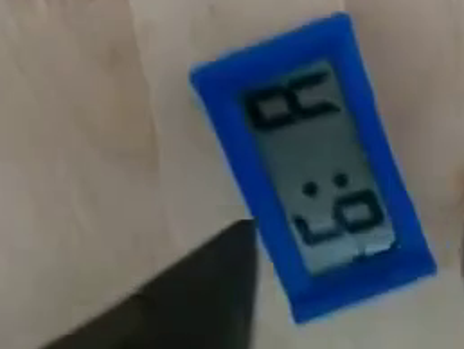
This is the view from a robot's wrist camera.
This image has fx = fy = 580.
> width of the small blue rectangle at (288, 96)? I need it in m. Number only.
0.032
> Find the distance between the small blue rectangle at (288, 96) and the camera. I need it in m. Number only.
0.118
> how long is the thing, the small blue rectangle at (288, 96)
I need it in m. Number only.
0.058
